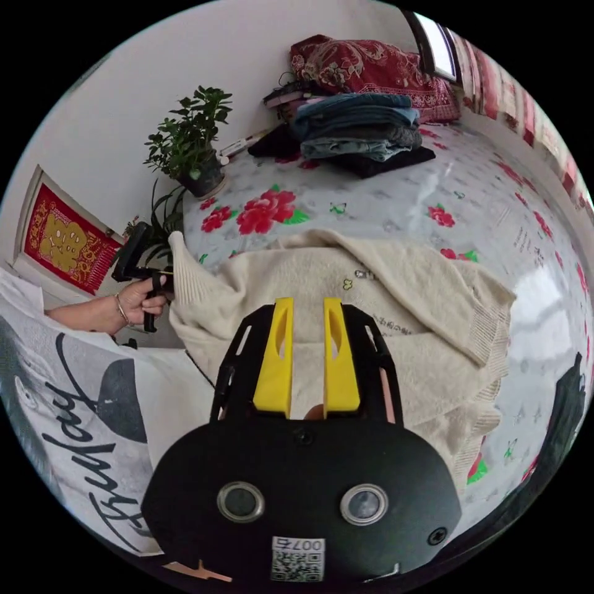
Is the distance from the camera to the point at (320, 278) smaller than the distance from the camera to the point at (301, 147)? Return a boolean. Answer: true
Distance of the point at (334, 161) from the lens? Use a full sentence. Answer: The point at (334, 161) is at a depth of 42.8 cm.
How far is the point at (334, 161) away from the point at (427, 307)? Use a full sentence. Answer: The distance of the point at (334, 161) from the point at (427, 307) is about 49.5 cm.
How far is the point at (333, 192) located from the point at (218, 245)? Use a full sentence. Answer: Going straight from the point at (333, 192) to the point at (218, 245) covers 36.6 cm.
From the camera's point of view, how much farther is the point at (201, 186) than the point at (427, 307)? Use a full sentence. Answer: With the point at (427, 307) set to zero depth, the point at (201, 186) sits at 32.6 cm.
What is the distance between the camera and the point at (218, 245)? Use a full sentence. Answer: The depth of the point at (218, 245) is 47.3 cm.
